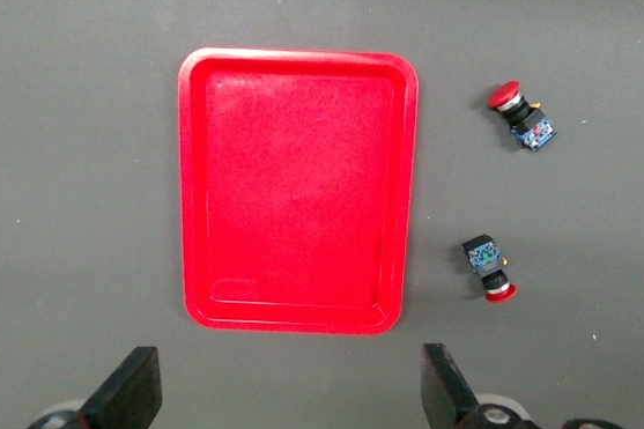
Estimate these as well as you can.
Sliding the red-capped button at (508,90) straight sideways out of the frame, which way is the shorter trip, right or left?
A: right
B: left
A
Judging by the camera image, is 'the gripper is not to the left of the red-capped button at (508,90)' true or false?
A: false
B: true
A
